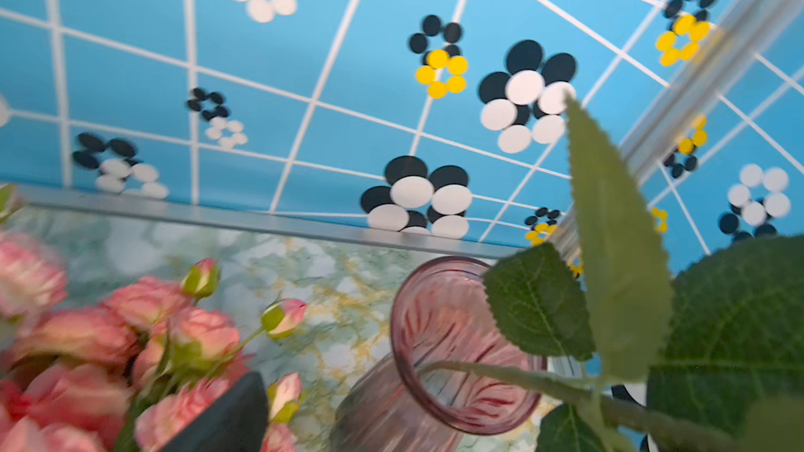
Input: If the arm was aimed at the stem seen at (674, 432) but stopped at the vase seen at (404, 415), on which side of its target did it miss, right or left?
Output: left
Input: If something is placed just right of the stem seen at (674, 432) in the picture, is it on the side of the stem seen at (674, 432) that faces the vase seen at (404, 415)?
Output: no
